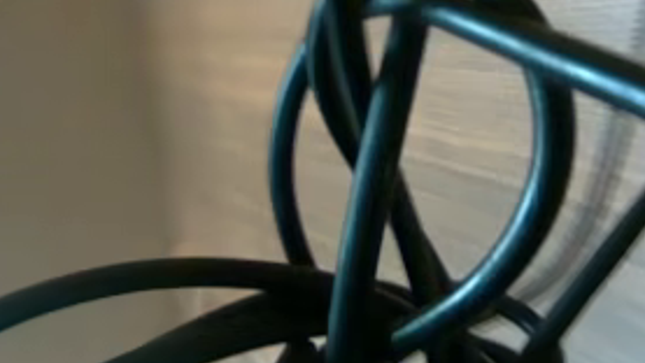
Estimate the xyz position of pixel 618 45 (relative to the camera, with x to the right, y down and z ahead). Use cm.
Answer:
(8.5, -3.9, 21.1)

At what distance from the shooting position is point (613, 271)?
232 mm

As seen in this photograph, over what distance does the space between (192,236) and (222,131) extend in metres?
0.23

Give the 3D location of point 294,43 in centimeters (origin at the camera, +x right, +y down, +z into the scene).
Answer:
(-1.6, -8.3, 44.5)

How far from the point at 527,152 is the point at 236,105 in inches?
13.91

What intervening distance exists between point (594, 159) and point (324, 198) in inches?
9.10

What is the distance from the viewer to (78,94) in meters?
0.88

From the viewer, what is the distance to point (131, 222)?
93.4cm

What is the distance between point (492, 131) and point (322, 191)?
18.3cm

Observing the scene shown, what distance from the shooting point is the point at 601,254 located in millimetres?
229

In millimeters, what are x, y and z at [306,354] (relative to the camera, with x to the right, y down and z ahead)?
(-2, 19, 88)

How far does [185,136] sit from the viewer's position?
2.562 feet

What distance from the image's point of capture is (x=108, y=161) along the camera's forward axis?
90.6 centimetres

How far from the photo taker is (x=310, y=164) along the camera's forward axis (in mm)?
458

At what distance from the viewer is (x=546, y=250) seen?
26.2cm

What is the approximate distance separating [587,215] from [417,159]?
4.14 inches

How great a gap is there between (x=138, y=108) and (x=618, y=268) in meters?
0.75

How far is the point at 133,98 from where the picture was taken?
0.90m
